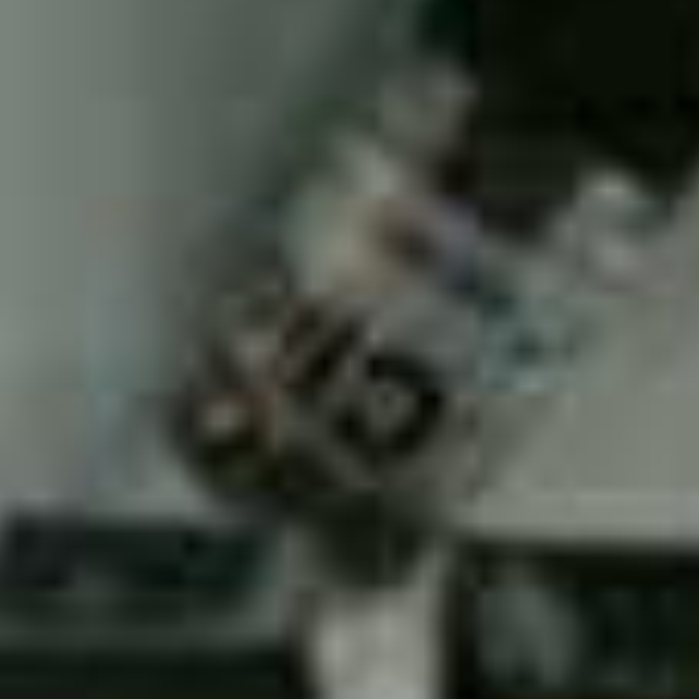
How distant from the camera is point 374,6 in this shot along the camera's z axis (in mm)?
73

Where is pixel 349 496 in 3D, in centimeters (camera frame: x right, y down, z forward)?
(0.0, 0.5, 6.7)

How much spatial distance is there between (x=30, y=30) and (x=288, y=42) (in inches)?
0.40

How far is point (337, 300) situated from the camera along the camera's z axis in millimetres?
66

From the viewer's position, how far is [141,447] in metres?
0.08

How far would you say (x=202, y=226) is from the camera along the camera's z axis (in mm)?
75

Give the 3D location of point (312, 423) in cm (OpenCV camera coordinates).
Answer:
(-0.1, 0.3, 6.6)

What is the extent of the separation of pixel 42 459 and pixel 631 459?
0.082 ft

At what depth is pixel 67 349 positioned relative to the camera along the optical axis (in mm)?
77

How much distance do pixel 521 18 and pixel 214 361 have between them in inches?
0.66

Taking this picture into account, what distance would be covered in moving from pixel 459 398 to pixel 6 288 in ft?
0.07

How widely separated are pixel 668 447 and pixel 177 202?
0.076ft

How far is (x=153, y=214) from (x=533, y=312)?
0.02 m

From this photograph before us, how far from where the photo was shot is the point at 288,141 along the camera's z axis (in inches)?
2.93

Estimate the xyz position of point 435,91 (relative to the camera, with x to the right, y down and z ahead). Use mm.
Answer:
(3, -9, 66)

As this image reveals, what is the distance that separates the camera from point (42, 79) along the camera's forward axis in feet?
0.24

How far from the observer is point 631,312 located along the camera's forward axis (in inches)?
3.05

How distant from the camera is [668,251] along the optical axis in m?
0.08
